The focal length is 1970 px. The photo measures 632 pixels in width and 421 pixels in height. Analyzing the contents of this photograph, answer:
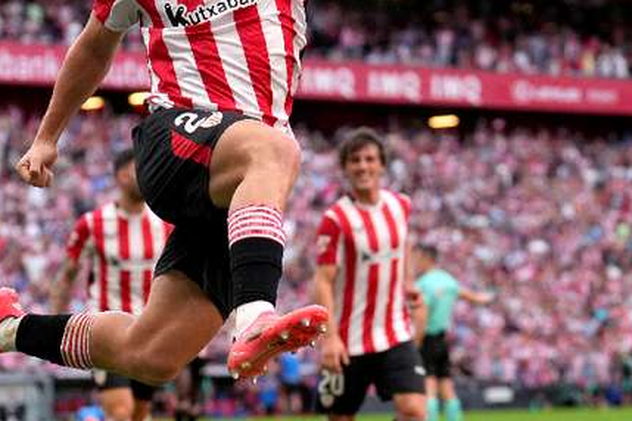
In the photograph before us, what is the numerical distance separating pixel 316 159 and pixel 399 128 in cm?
479

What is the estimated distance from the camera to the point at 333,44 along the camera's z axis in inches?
1845

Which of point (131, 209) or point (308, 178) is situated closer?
point (131, 209)

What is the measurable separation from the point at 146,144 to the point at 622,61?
45.0 m

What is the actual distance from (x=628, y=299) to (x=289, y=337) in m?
38.8

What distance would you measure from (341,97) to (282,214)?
38480 millimetres

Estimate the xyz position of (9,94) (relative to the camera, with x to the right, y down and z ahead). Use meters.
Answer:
(-6.61, -2.50, 42.27)

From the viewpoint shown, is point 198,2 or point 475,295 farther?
point 475,295

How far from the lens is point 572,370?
1657 inches

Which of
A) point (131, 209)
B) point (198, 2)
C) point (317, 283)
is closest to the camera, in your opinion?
point (198, 2)

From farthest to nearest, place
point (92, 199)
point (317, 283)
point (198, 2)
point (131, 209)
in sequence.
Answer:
1. point (92, 199)
2. point (131, 209)
3. point (317, 283)
4. point (198, 2)

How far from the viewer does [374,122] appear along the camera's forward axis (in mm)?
47563

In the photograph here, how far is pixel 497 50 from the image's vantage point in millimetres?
49442

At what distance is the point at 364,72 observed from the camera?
4574cm

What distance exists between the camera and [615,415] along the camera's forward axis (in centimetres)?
3513

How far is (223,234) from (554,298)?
120ft

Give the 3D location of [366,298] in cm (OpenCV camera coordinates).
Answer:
(32, 56, 1262)

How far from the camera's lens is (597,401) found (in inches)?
1653

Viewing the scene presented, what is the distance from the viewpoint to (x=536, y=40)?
50.4 meters

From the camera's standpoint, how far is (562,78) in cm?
4859

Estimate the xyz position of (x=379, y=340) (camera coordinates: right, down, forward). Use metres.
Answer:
(0.40, 0.83, 12.57)

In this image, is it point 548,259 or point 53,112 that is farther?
point 548,259

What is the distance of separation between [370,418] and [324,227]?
851 inches
